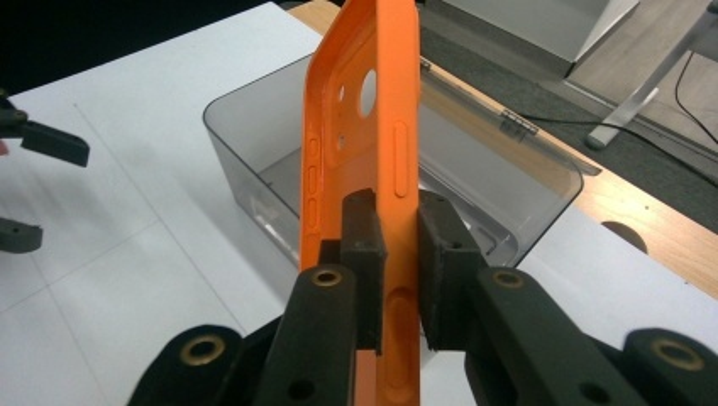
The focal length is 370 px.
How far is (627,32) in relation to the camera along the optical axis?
1848 mm

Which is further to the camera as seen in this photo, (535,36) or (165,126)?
(535,36)

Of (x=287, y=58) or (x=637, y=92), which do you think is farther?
(x=637, y=92)

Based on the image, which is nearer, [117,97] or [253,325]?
[253,325]

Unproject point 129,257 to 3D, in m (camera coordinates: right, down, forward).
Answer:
(-0.188, 0.046, 0.301)

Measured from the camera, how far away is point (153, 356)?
0.854 feet

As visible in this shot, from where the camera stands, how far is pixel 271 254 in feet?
1.019

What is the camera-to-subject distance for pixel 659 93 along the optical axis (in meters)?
1.588

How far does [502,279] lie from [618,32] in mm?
2357

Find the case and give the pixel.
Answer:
(368, 144)

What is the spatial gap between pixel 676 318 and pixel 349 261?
352 millimetres

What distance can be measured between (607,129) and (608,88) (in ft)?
0.962

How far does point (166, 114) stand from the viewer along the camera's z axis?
1.303 ft

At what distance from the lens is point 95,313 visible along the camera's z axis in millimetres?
274

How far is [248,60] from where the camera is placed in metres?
0.463

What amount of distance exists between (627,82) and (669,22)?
70.4cm

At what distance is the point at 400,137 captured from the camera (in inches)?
3.77

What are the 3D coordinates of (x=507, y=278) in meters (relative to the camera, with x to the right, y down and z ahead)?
(0.029, 0.015, 0.071)
